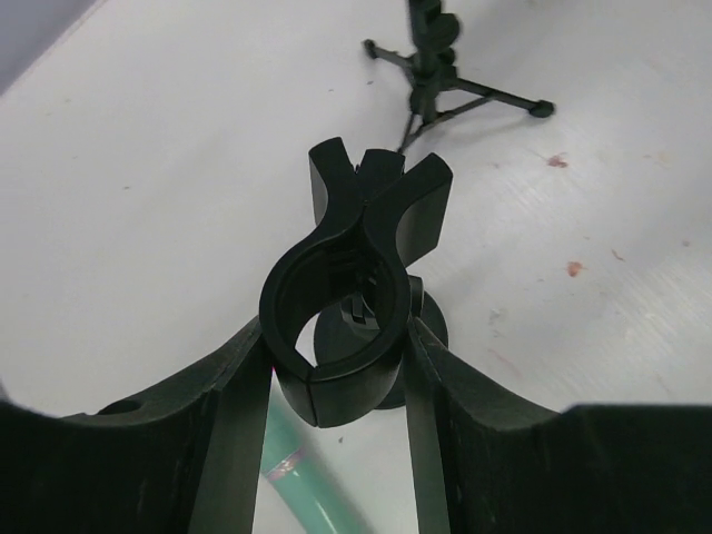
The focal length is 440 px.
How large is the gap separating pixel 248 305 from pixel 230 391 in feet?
1.050

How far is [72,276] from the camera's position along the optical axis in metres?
0.442

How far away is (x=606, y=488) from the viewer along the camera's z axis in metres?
0.034

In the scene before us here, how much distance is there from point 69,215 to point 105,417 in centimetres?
47.9

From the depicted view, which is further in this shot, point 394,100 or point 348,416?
point 394,100

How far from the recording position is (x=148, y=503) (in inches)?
2.37

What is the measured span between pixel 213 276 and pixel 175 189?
0.101 m

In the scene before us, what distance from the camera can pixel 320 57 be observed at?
1.397 feet

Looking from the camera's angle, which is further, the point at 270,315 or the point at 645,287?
the point at 645,287

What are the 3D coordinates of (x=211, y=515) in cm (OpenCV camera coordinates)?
(-2.7, 4.5, 8.0)

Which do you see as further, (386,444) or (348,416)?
(386,444)

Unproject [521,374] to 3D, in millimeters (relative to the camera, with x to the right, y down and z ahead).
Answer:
(130, 82, 349)

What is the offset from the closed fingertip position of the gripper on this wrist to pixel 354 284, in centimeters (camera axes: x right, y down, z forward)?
(0.5, -1.4, 1.3)

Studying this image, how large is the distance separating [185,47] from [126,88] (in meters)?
0.078

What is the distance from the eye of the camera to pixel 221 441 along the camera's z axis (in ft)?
0.279

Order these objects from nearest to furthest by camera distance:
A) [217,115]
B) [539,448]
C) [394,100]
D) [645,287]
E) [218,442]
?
[539,448]
[218,442]
[645,287]
[394,100]
[217,115]

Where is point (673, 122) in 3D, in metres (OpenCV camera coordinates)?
(0.260, -0.123, 0.355)

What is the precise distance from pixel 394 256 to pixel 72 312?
1.399ft

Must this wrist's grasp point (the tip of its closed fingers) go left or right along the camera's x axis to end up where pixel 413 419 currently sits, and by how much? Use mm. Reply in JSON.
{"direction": "right", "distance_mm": 21}

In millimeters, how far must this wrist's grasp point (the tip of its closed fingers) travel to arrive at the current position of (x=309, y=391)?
33

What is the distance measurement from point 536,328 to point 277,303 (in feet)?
0.917

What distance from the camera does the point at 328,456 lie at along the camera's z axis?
36.7 cm

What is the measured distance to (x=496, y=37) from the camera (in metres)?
0.395

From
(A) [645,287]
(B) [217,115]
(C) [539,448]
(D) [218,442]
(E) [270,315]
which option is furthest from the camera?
(B) [217,115]

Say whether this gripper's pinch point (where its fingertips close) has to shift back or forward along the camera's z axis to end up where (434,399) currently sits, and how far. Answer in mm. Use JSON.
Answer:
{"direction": "back", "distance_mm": 64}

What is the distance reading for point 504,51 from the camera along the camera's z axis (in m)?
0.391

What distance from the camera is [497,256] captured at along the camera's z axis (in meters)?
0.366
